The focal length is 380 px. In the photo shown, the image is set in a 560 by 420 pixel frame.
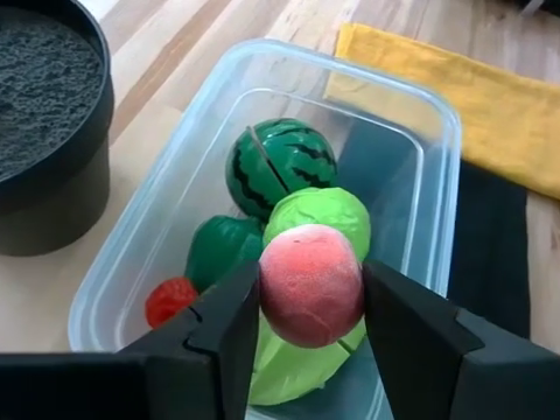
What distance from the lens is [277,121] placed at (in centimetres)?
20.9

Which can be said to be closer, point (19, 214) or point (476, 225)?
point (19, 214)

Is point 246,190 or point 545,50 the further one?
point 545,50

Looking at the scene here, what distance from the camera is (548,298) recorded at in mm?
253

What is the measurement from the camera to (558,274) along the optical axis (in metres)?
0.263

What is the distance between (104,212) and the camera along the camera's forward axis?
22.8 centimetres

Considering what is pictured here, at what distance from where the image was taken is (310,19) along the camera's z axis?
341mm

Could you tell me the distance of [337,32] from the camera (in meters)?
0.340

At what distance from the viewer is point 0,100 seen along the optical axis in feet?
0.506

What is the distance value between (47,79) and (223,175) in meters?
0.098

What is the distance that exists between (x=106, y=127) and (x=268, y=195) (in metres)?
0.080

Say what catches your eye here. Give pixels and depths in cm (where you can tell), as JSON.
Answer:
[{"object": "pink-red toy fruit", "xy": [308, 321], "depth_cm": 9.4}, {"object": "clear tupperware", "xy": [419, 139]}, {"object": "red berry", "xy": [169, 300], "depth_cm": 16.8}, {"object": "yellow cloth", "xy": [490, 111], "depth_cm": 31.8}, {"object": "dark green striped ball", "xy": [280, 163], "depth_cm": 19.1}]

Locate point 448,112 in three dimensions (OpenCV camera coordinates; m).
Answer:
(0.082, -0.048, 0.184)

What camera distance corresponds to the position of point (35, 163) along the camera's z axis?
0.429 feet

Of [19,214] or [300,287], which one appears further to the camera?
[19,214]

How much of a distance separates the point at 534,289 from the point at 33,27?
1.082 ft

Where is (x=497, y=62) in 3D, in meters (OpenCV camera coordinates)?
(0.211, -0.143, 0.364)

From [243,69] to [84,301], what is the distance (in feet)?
0.439
